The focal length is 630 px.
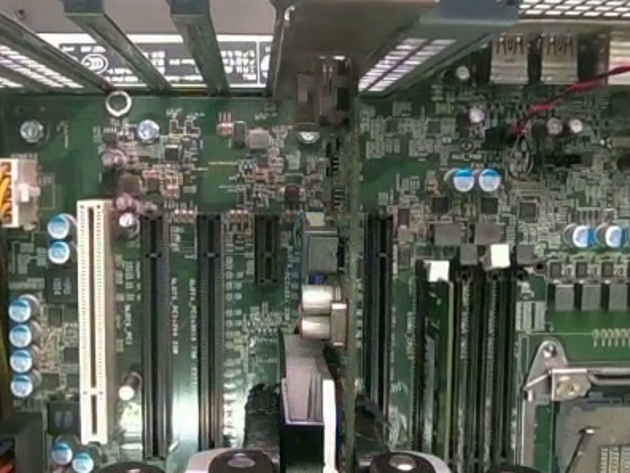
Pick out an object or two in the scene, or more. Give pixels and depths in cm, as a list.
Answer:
- CPU socket [606,426]: 24.8 cm
- gpu [306,426]: 12.6 cm

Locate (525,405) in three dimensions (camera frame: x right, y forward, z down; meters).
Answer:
(0.080, 0.245, 0.064)

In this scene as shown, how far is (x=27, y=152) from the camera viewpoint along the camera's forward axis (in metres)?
0.221

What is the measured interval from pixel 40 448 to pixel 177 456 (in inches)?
1.95

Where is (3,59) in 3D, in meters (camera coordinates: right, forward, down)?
(-0.082, 0.159, -0.047)

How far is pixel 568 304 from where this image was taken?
0.781ft

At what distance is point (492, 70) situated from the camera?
218 mm

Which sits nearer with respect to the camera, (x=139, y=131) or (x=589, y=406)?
(x=139, y=131)

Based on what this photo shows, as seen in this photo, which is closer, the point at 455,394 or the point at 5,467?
the point at 5,467

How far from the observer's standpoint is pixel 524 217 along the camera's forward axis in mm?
240

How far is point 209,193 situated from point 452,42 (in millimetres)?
116

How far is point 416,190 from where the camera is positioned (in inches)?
9.26

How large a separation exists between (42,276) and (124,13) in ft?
0.427

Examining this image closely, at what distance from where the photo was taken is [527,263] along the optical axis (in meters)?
0.221

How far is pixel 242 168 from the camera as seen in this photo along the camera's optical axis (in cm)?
22.9

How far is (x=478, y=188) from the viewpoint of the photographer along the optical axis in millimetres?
237

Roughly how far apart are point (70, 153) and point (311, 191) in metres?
0.089

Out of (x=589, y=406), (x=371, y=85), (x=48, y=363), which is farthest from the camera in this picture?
(x=589, y=406)
